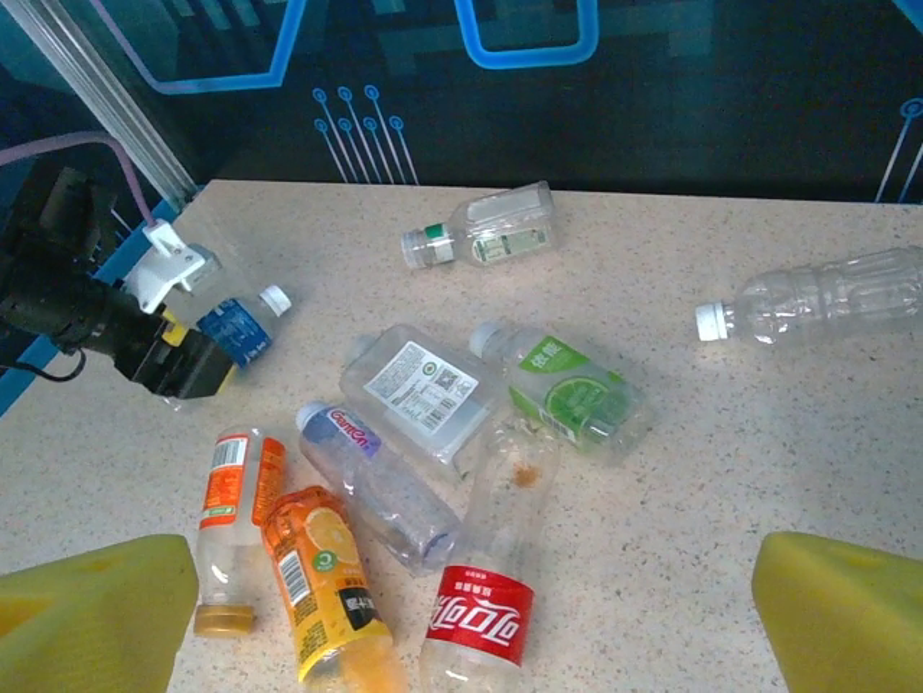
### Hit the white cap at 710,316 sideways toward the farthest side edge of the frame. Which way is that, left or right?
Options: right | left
left

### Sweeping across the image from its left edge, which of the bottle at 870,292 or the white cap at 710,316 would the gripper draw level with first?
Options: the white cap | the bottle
the white cap

